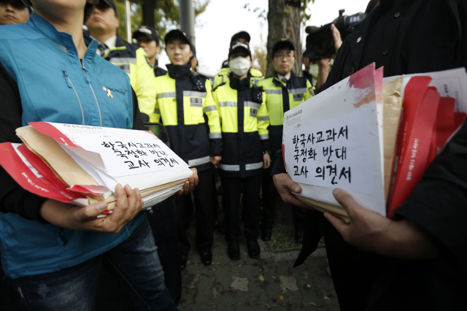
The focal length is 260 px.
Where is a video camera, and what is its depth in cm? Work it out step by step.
Pixel: (325, 35)
Edge pixels: (303, 55), (362, 12)
Size in the image = sqrt((362 - 303)^2 + (55 - 12)^2) = 73 px
Real size ≈ 40.3 cm
Depth = focal length * real size / size in the image = 260 * 40.3 / 73 = 143.5 cm
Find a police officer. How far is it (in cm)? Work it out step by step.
Pixel: (190, 136)
Edge pixels: (177, 29), (206, 263)
Size in the image = sqrt((206 - 177)^2 + (263 - 29)^2) = 236 px
Real size ≈ 162.0 cm
Depth = focal length * real size / size in the image = 260 * 162.0 / 236 = 178.5 cm
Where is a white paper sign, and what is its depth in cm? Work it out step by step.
Pixel: (343, 112)
Edge pixels: (338, 83), (338, 204)
Size in the image = 204 - 83 = 121 px
Real size ≈ 26.4 cm
Depth = focal length * real size / size in the image = 260 * 26.4 / 121 = 56.7 cm
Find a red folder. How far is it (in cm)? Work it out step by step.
Pixel: (415, 138)
Edge pixels: (390, 214), (425, 78)
Size in the image = sqrt((425 - 390)^2 + (214 - 78)^2) = 140 px
Real size ≈ 27.9 cm
Depth = focal length * real size / size in the image = 260 * 27.9 / 140 = 51.8 cm
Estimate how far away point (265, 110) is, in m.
1.958
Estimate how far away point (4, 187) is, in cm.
64.5
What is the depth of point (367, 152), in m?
0.529
